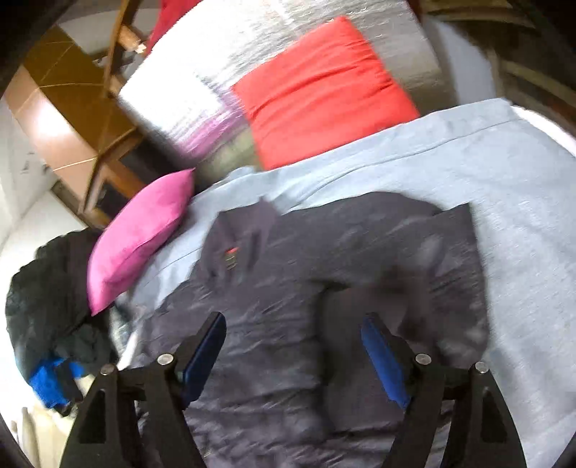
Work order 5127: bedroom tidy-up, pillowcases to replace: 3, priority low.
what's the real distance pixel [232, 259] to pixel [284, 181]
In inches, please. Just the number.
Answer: 6.4
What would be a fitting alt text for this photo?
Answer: A gripper reaches toward a dark garment spread out on a bed with colorful pillows.
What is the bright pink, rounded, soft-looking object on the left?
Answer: A pillow
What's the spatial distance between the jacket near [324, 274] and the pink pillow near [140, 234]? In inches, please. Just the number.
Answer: 14.2
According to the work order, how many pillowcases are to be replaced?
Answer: 3 pillowcases
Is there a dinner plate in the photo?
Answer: No, there isn't
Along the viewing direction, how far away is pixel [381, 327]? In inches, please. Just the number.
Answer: 3.5
